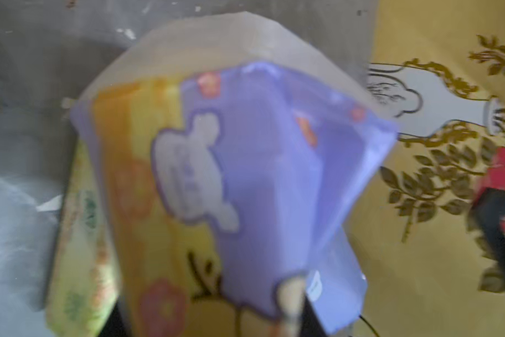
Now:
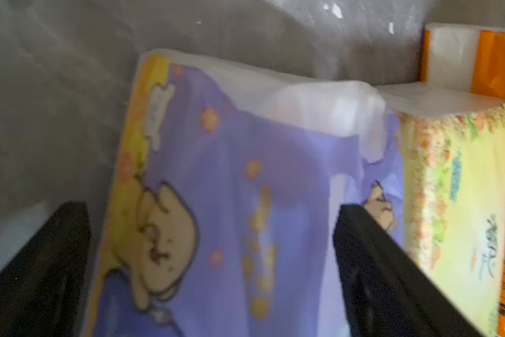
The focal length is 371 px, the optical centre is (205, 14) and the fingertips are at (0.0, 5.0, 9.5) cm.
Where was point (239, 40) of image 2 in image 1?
[41, 47]
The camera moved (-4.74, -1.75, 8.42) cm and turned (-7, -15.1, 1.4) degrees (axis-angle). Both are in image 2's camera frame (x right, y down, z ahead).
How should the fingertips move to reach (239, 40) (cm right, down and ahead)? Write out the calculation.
Match in image 1: (41, 47)
Lens distortion: small
Without the rotation = (41, 47) rotated by (7, 15.1, -1.4) degrees = (149, 3)
Shift in x = 149 - 239 = -90 px
Pixels from centre = 149 - 205 = -56 px
Depth = (focal length * move right - pixels from centre * move ahead) / shift = (371 * (-4.74) - (-56) * 8.42) / (-90) = (-1758.54 - (-471.52)) / (-90) = -1287.02 / (-90) = 14.3 cm
Right of the camera = (x - centre x) * depth / focal length = (239 - 205) * 14.3 / 371 = 1.3 cm
Down from the camera = (y - centre y) * depth / focal length = (40 - 14) * 14.3 / 371 = 1.0 cm
Offset = (right, down, depth) - fingertips = (1.3, 1.0, 14.3) - (0.0, 5.0, 9.5) = (1.3, -4.0, 4.8) cm
Between the fingers? no
